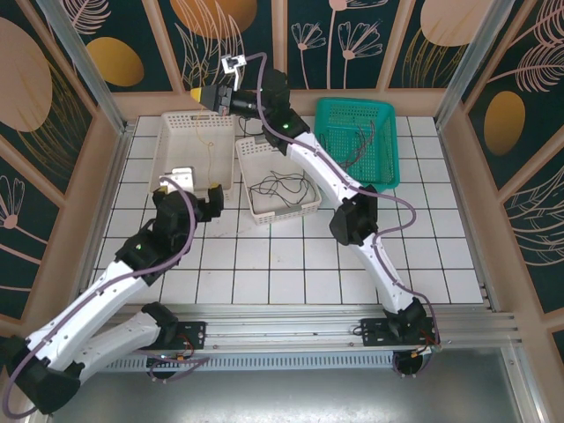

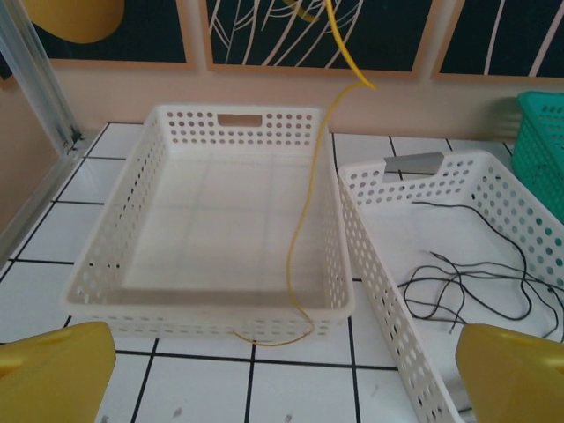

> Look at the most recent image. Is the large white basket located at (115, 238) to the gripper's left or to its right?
left
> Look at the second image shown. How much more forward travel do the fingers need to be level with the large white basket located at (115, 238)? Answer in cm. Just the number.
26.0
